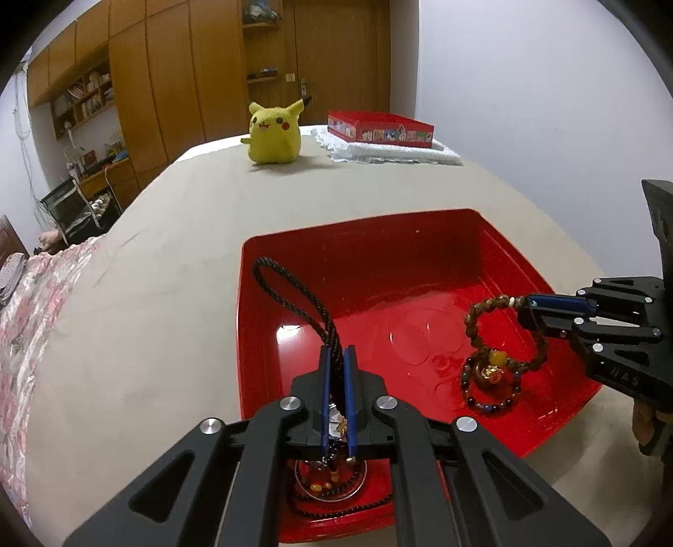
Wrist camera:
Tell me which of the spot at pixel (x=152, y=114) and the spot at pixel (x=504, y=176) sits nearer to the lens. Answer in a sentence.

Between the spot at pixel (x=152, y=114) and the spot at pixel (x=504, y=176), the one more in the foreground is the spot at pixel (x=504, y=176).

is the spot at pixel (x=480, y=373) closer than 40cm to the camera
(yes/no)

yes

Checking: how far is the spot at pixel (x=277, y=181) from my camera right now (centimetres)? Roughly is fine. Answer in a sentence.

Along the camera's viewing axis, the spot at pixel (x=277, y=181) is 47cm out.

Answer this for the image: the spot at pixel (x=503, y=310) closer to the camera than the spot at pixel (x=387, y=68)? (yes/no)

yes

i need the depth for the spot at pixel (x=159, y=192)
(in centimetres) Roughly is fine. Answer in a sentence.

From where the picture was taken, the spot at pixel (x=159, y=192) is about 50cm away.

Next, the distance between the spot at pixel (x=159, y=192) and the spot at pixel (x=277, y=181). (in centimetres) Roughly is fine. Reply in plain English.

Straight-line distance, the spot at pixel (x=159, y=192) to the spot at pixel (x=277, y=181): 33cm.

